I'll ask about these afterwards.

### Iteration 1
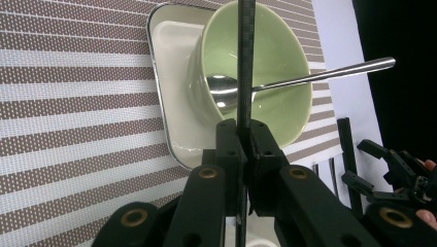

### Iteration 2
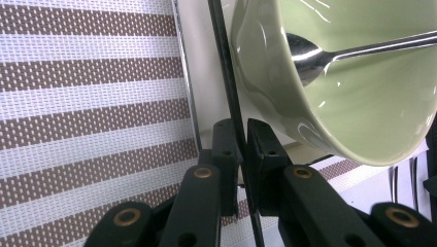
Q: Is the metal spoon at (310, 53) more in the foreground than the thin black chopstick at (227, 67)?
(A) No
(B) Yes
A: A
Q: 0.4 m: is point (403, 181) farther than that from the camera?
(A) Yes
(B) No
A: B
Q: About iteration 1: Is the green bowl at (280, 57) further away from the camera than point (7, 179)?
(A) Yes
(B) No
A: A
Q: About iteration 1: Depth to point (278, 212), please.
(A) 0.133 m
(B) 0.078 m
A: B
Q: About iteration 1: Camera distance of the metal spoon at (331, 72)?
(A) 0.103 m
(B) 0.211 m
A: B
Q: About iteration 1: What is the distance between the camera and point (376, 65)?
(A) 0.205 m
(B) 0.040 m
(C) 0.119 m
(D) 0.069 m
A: A
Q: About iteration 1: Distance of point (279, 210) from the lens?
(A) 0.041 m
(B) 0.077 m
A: B
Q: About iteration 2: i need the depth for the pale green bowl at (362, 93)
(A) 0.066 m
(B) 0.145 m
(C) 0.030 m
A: B
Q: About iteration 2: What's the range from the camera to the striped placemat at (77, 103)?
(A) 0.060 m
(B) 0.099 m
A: B
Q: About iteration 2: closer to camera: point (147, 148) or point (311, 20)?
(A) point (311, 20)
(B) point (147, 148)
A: B
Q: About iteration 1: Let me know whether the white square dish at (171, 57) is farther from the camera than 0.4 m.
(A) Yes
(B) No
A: B
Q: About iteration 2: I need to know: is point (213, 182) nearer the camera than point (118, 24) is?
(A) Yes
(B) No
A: A
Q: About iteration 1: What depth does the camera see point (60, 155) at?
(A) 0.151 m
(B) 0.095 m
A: A
